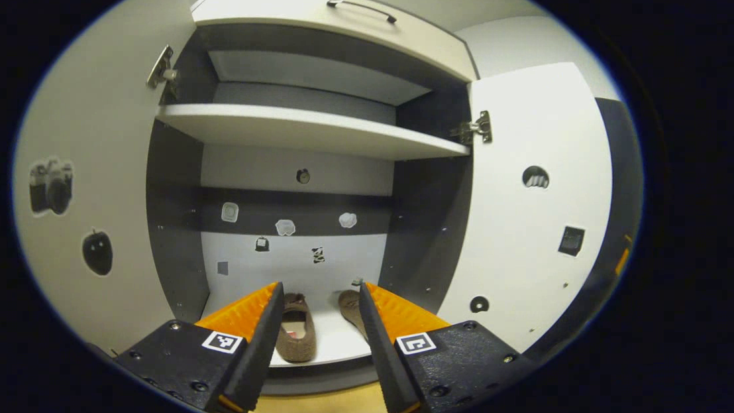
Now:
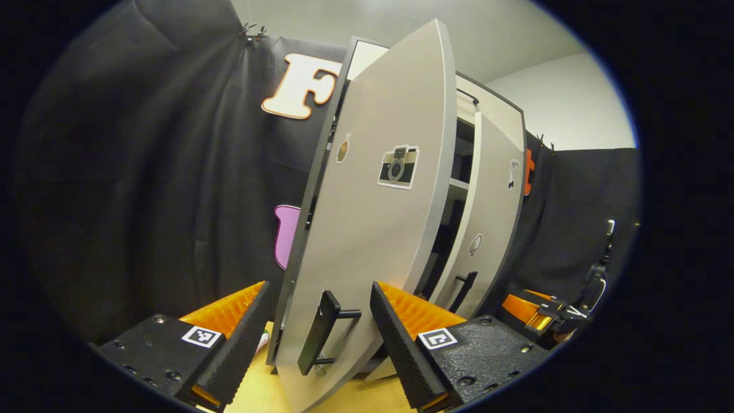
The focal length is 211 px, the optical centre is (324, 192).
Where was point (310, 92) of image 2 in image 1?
hidden
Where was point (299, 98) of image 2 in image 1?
hidden
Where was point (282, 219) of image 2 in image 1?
hidden
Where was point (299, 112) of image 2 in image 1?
hidden
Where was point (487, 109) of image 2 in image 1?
[413, 27]
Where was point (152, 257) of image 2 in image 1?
out of view
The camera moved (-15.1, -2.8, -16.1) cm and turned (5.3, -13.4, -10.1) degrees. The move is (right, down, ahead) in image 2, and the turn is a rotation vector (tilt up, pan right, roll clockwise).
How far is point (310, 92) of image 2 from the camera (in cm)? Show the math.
Same point in image 1: hidden, so can't triangulate
Depth ≈ 65.3 cm
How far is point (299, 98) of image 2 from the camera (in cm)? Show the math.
Same point in image 1: hidden, so can't triangulate
Depth ≈ 64.7 cm
